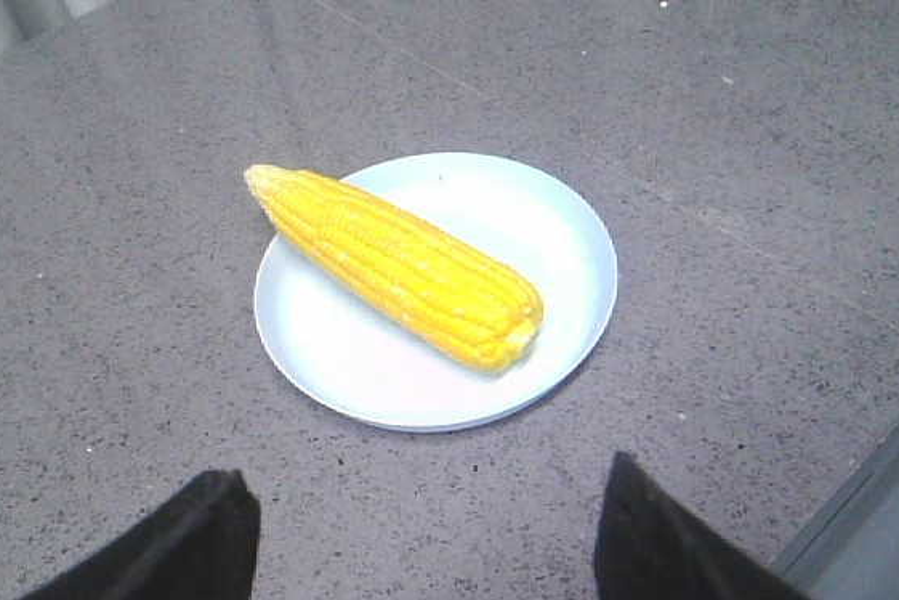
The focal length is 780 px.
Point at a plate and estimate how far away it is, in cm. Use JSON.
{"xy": [338, 348], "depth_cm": 39.3}
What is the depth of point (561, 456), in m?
0.349
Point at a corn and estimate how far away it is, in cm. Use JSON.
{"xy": [452, 295], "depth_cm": 35.6}
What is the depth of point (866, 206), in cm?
42.1
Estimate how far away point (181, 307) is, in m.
0.430
